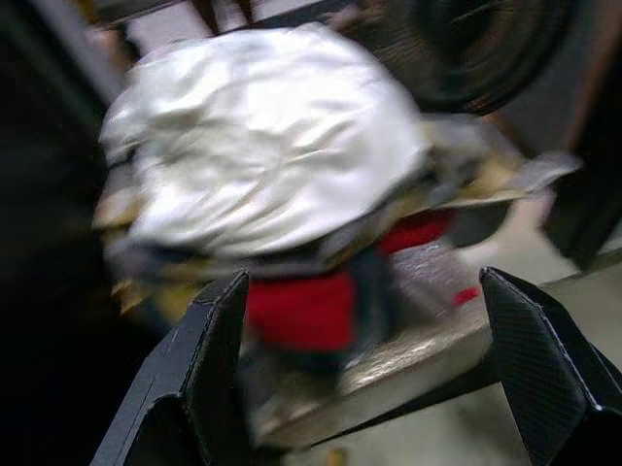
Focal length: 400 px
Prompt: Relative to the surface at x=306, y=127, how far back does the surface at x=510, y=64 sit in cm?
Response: 31.4 centimeters

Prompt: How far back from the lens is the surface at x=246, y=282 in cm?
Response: 10.9 centimeters

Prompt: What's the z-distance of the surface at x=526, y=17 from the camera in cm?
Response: 58.0 centimeters

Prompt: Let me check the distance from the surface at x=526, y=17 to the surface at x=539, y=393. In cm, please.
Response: 66.6 centimeters

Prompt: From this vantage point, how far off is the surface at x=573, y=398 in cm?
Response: 6.6 centimeters

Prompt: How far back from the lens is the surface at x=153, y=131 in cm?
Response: 33.0 centimeters

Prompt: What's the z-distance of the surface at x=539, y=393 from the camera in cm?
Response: 7.8 centimeters

